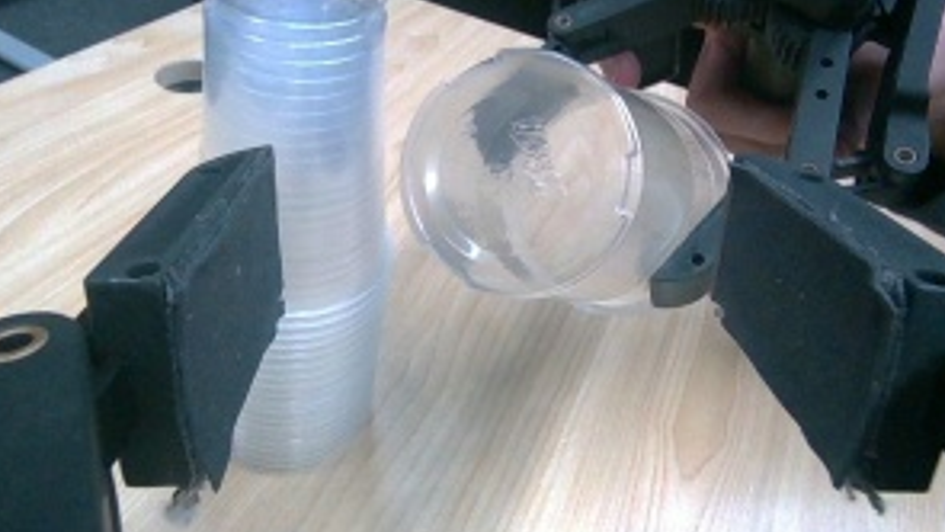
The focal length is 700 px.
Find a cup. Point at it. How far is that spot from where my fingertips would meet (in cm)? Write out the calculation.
Where the fingertips would meet: pixel (494, 223), depth: about 11.4 cm
Cup: pixel (565, 171), depth: about 13.2 cm
Forward = object depth - fingertip depth = 13.2 - 11.4 = 1.8 cm
Right of the fingertips: about 1.5 cm
Down from the fingertips: about -0.9 cm
Distance = sqrt(forward^2 + right^2 + down^2) = sqrt(1.8^2 + 1.5^2 + (-0.9)^2) = 2.5 cm
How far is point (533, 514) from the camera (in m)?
0.272
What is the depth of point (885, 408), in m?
0.071
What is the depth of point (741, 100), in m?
0.244
